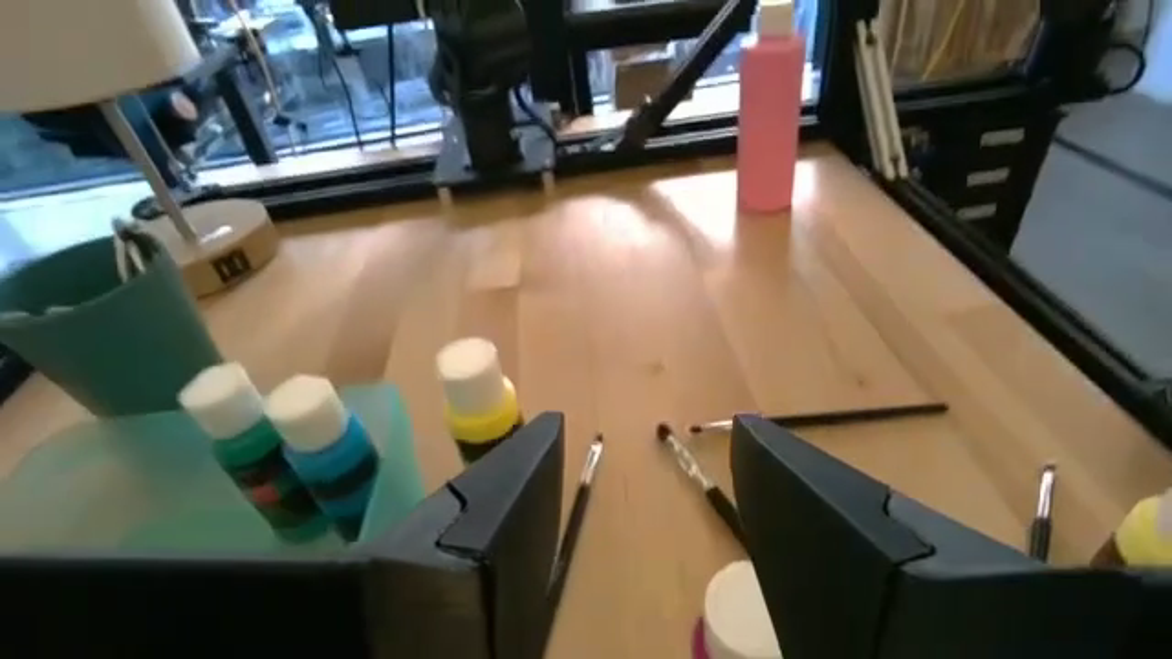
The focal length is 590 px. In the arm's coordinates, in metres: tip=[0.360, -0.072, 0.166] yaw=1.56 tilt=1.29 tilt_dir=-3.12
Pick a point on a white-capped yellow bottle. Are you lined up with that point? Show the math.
White-capped yellow bottle: at (482, 410)
Where the gripper would land, going straight down: below the picture
Error right in the picture ~ -0.067 m
Error up in the picture ~ 0.111 m
Picture right, in the arm's axes = (cos(yaw), sin(yaw)) = (cos(1.56), sin(1.56)) = (0.011, 1.000)
Picture up, in the arm's axes = (-sin(yaw), cos(yaw)) = (-1.000, 0.011)
Move = error right * picture right + error up * picture up = -0.067 * (0.011, 1.000) + 0.111 * (-1.000, 0.011) = (-0.112, -0.066) m
New position = tip + move = (0.360, -0.072) + (-0.112, -0.066) = (0.248, -0.138) m
Length of the move = sqrt((-0.112)**2 + (-0.066)**2) = 0.130 m
Lined up (within 0.02 m)? 0.130 >= 0.02, so no
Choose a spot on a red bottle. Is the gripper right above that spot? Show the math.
Red bottle: at (771, 57)
Where the gripper would land, going straight down: below the picture
Error right in the picture ~ 0.120 m
Error up in the picture ~ 0.399 m
Picture right, in the arm's axes = (cos(yaw), sin(yaw)) = (cos(1.56), sin(1.56)) = (0.011, 1.000)
Picture up, in the arm's axes = (-sin(yaw), cos(yaw)) = (-1.000, 0.011)
Move = error right * picture right + error up * picture up = 0.120 * (0.011, 1.000) + 0.399 * (-1.000, 0.011) = (-0.398, 0.124) m
New position = tip + move = (0.360, -0.072) + (-0.398, 0.124) = (-0.038, 0.052) m
Length of the move = sqrt((-0.398)**2 + 0.124**2) = 0.417 m
Lined up (within 0.02 m)? 0.417 >= 0.02, so no
